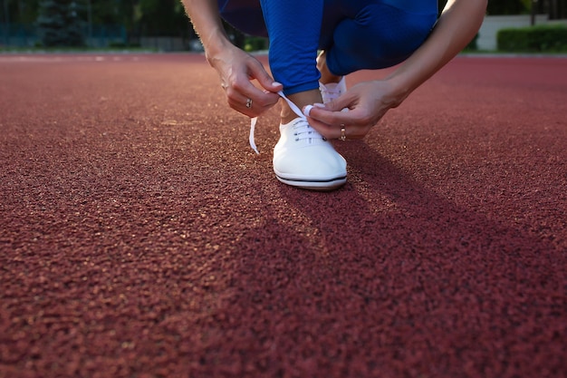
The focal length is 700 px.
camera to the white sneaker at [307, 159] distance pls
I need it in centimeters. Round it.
Looks like 95 centimeters.
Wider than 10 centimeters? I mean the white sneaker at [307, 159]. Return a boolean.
False
